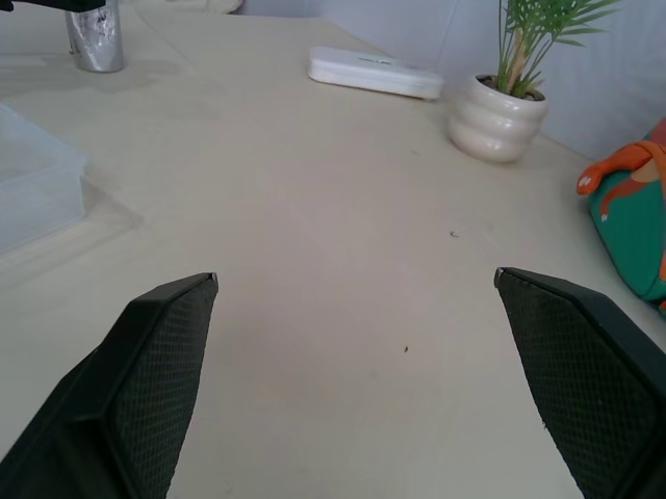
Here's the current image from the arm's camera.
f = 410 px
nearer to lens (the spot at pixel (29, 240) / the spot at pixel (624, 153)) - The spot at pixel (29, 240).
the spot at pixel (626, 392) depth - 0.060 meters.
camera depth of the spot at pixel (231, 104) - 0.454 meters.
